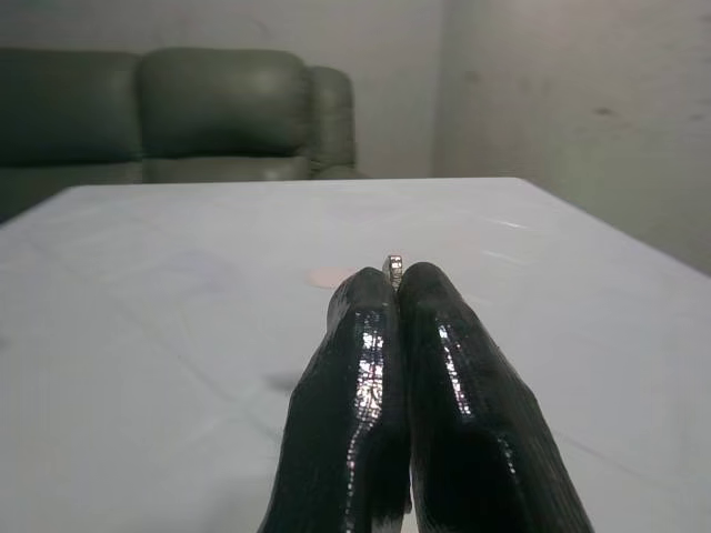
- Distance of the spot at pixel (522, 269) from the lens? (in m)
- 0.451 m
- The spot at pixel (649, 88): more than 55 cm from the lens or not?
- yes
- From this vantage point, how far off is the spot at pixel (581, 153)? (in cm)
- 94.7 cm
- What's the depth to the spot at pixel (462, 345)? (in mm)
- 66 mm
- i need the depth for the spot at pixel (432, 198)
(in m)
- 0.812 m
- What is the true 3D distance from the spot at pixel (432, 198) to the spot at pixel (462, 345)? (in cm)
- 76.6 cm
